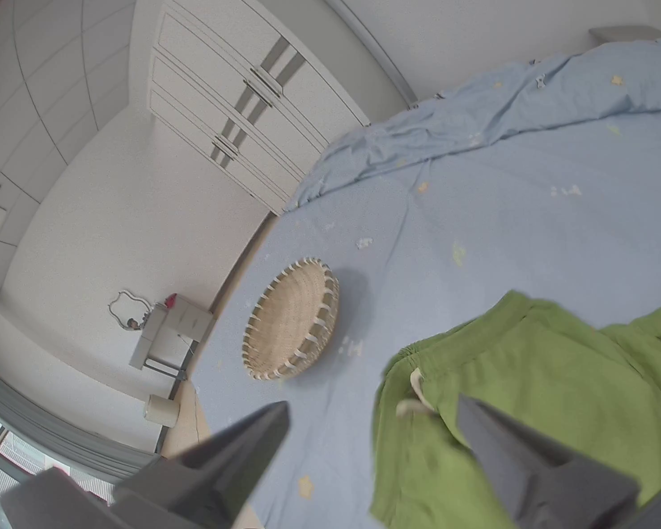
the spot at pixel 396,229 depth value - 47 cm
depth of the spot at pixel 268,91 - 119 cm
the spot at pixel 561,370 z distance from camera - 13 cm
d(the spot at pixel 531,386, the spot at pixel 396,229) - 38 cm
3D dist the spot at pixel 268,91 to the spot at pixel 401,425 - 160 cm
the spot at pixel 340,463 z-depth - 25 cm
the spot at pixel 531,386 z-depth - 14 cm
